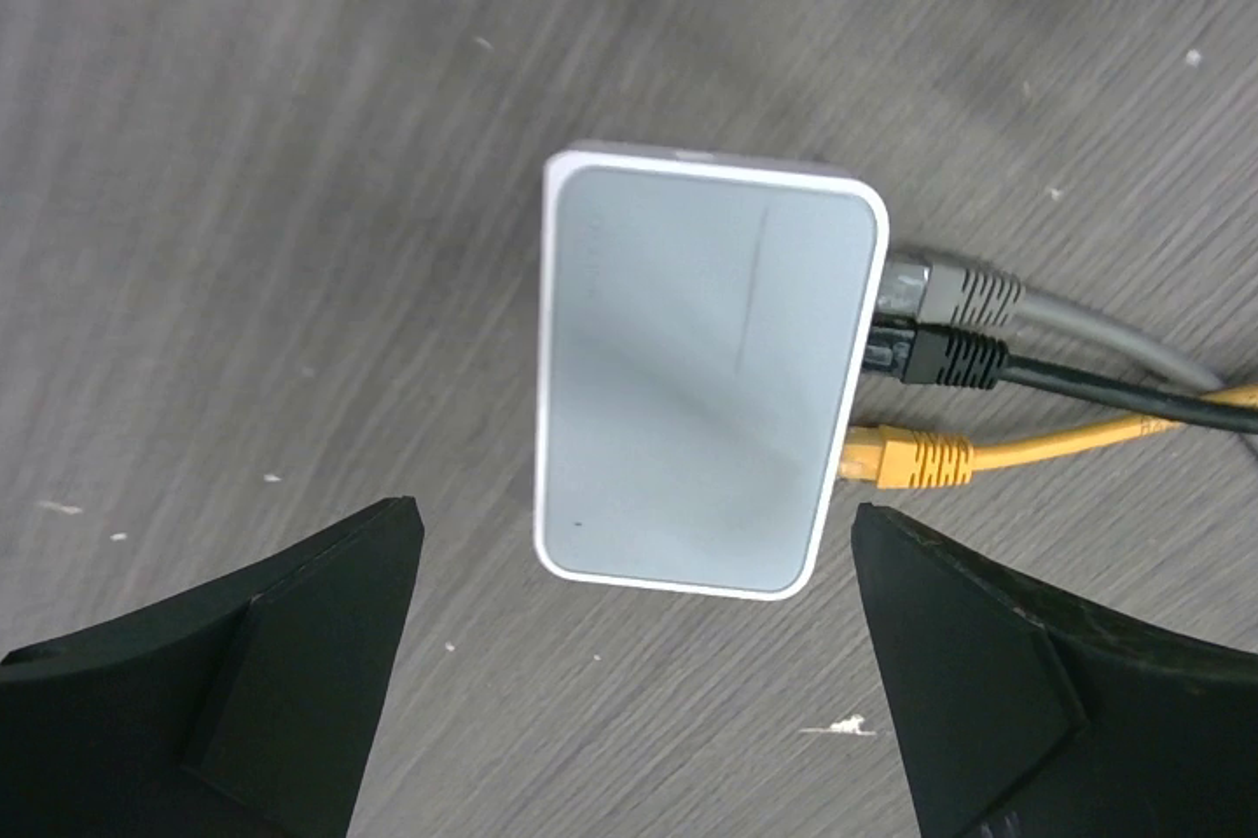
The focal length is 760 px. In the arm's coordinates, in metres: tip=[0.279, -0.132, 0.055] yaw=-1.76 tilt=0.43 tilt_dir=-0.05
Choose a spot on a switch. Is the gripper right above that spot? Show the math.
Switch: pixel (703, 376)
Where the gripper would land: (641, 450)
Error right in the picture ≈ 0.014 m
Error up in the picture ≈ 0.019 m
Picture right, in the arm's axes = (cos(yaw), sin(yaw)) = (cos(-1.76), sin(-1.76)) = (-0.188, -0.982)
Picture up, in the arm's axes = (-sin(yaw), cos(yaw)) = (0.982, -0.188)
Move = error right · picture right + error up · picture up = 0.014 · (-0.188, -0.982) + 0.019 · (0.982, -0.188) = (0.016, -0.017) m
Goal = tip + move = (0.279, -0.132) + (0.016, -0.017) = (0.295, -0.149) m
Distance to move = √(0.016² + (-0.017)²) = 0.023 m
Lined up (within 0.02 m)? 0.023 ≥ 0.02, so no
